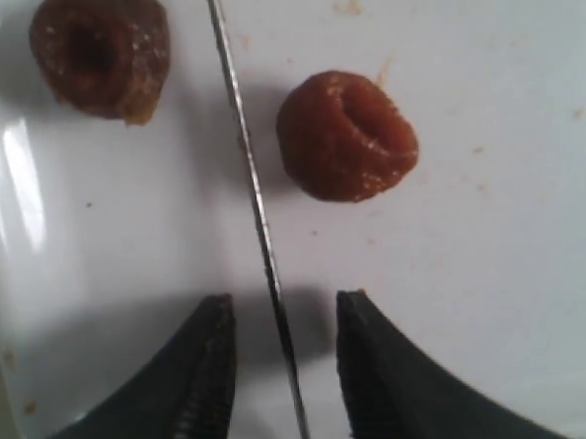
**Question:** how far is the hand from the metal skewer @ (290,345) at the finger tips
Give it in cm. Digits only.
**Answer:** 0.9

